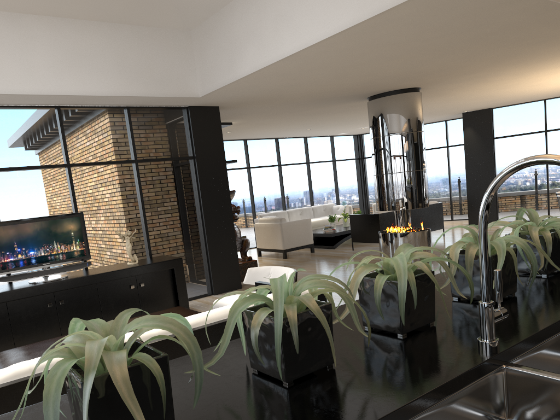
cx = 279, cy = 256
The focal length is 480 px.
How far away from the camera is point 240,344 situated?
1.33 metres

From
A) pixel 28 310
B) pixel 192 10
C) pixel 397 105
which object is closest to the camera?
pixel 28 310

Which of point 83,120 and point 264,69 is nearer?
point 264,69

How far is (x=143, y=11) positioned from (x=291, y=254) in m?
5.95

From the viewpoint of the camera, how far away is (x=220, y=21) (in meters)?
5.58

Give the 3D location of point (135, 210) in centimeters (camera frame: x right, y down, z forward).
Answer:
(-195, -62, 650)

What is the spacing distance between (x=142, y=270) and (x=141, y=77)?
232 cm

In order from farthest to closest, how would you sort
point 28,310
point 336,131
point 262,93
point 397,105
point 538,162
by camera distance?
point 336,131, point 397,105, point 262,93, point 28,310, point 538,162

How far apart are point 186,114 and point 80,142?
1530mm

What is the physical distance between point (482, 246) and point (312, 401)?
1.66 feet

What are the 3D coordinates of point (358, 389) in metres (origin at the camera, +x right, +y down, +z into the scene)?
(0.16, 0.27, 0.96)

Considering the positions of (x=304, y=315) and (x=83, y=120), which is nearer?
(x=304, y=315)

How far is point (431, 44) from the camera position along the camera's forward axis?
4.91 meters

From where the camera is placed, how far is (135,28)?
5730 millimetres

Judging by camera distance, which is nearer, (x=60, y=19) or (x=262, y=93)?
(x=60, y=19)

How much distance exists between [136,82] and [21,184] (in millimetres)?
1803

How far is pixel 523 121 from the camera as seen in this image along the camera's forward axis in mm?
11122

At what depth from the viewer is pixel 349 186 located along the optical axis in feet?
47.0

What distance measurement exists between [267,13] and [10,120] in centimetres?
319

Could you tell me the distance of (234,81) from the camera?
5599 millimetres

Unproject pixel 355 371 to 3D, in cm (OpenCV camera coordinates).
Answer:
(17, 25, 106)

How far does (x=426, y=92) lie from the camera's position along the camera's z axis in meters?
7.94

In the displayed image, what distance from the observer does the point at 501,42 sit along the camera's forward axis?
204 inches
